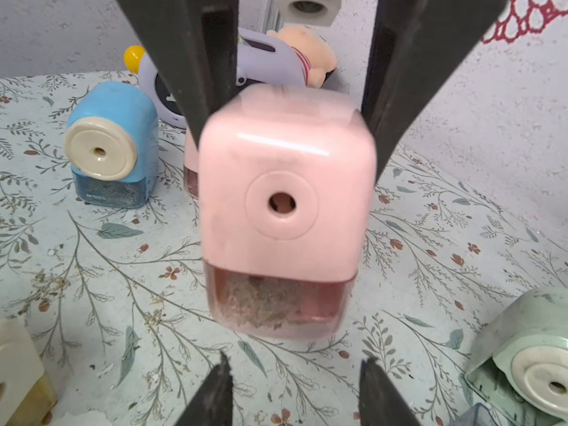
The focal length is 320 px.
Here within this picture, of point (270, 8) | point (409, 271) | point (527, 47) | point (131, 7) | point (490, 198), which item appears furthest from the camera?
point (270, 8)

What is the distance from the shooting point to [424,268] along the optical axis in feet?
1.097

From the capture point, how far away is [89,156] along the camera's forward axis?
0.247 metres

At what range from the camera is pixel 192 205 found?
1.033 ft

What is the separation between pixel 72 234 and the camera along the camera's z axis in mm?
260

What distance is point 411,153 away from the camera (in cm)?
52.5

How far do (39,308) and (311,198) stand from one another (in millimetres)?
218

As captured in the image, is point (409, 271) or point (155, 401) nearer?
point (155, 401)

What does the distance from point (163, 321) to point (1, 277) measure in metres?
0.111

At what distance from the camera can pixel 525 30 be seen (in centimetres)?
42.1

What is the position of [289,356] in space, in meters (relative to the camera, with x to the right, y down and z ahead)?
(0.004, 0.096, 0.232)

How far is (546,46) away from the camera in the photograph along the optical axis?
41.1cm

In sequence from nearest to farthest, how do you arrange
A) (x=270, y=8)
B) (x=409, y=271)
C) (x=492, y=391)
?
1. (x=492, y=391)
2. (x=409, y=271)
3. (x=270, y=8)

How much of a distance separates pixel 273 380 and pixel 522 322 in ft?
0.575

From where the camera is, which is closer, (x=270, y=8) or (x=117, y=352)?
(x=117, y=352)

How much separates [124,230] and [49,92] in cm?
23.8

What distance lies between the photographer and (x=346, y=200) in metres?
0.090

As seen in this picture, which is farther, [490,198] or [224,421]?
[490,198]

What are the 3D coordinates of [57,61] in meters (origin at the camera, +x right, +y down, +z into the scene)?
(-0.335, -0.211, 0.479)

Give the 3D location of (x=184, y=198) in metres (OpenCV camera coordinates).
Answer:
(-0.098, -0.014, 0.319)

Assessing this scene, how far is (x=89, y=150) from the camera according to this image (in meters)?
0.244

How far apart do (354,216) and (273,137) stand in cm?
3.2

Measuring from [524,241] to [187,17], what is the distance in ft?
1.617
